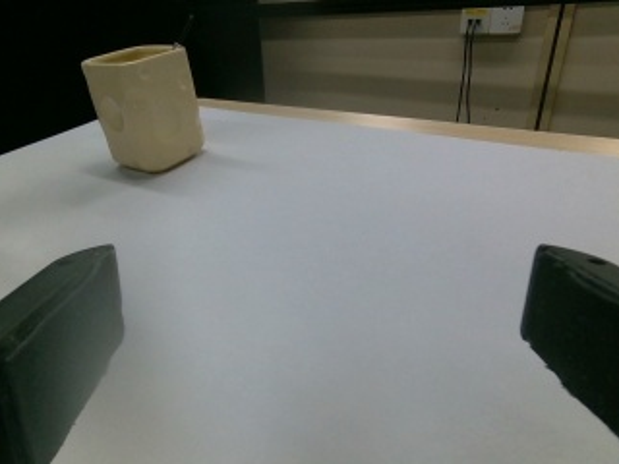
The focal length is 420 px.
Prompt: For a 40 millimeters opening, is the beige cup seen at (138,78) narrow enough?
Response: No

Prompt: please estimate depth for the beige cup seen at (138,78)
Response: Roughly 0.374 meters

